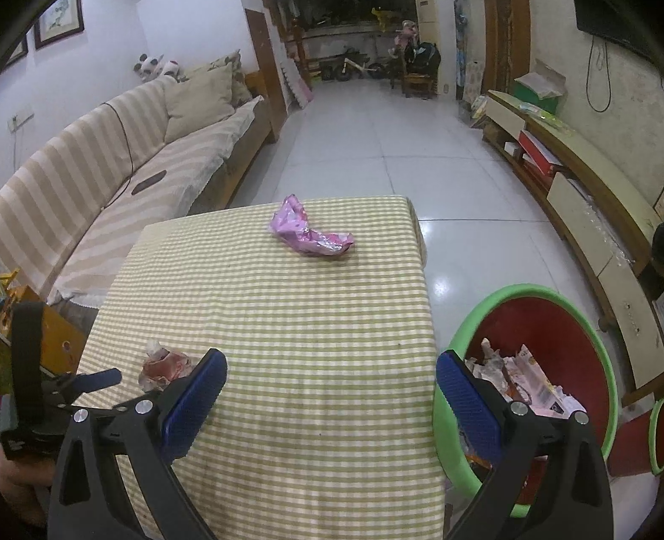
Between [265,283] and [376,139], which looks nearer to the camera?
[265,283]

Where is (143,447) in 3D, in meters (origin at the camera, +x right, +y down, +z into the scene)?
(-0.050, 0.046, 0.043)

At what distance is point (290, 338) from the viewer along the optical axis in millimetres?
270

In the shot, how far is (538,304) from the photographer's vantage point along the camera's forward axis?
0.228 meters

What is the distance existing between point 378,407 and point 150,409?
0.201 meters

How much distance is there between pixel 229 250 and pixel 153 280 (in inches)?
5.79

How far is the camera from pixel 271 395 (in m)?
0.231

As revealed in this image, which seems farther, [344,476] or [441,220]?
[441,220]

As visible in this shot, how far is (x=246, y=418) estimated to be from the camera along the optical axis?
216 millimetres

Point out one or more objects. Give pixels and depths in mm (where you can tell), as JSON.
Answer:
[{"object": "crumpled wrapper", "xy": [165, 368], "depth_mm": 212}, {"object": "pink wrapper", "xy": [310, 232], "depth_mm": 326}, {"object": "yellow box", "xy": [55, 338]}, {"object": "low TV cabinet", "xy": [586, 198]}, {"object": "striped sofa", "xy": [97, 173]}]

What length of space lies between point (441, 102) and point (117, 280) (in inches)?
118.56

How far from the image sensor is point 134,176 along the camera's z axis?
94.6 cm

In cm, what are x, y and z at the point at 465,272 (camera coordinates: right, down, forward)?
(46.5, 0.7, 82.7)

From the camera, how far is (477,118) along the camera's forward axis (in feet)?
5.201

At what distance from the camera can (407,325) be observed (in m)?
0.262

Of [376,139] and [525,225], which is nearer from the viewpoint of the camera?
[525,225]

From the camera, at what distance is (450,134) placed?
158.2cm

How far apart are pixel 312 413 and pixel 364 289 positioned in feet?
0.486
